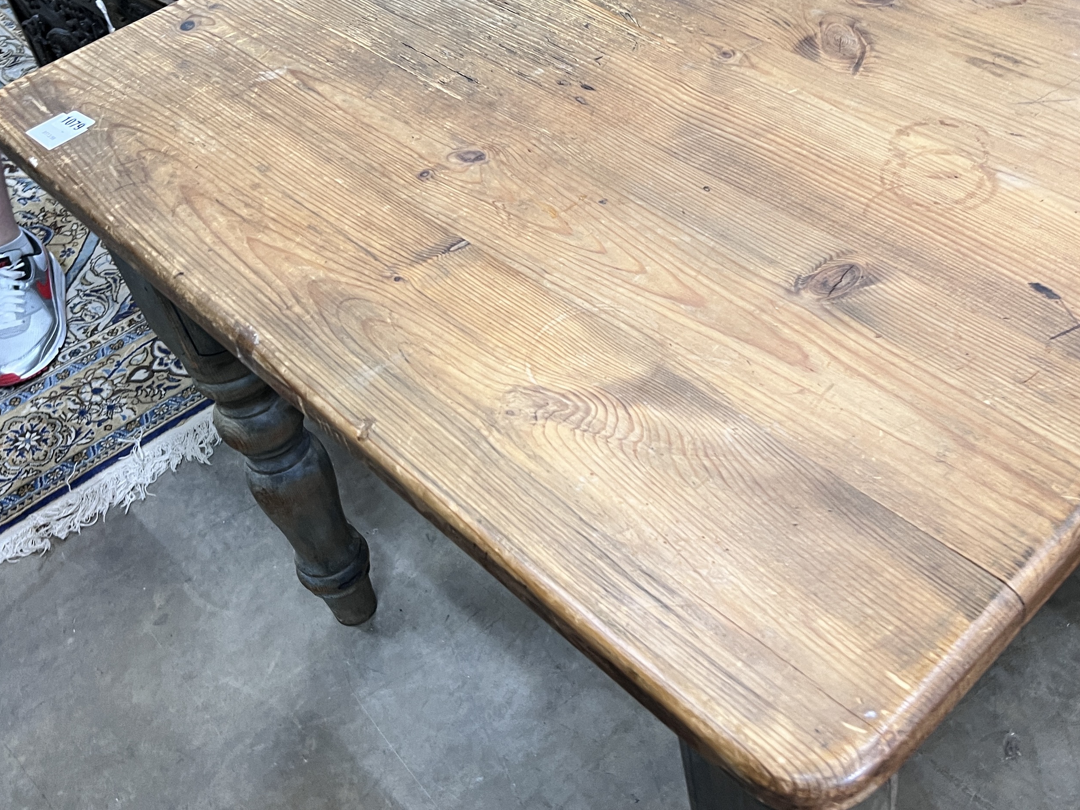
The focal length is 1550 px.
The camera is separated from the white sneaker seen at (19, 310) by 2.105 m.
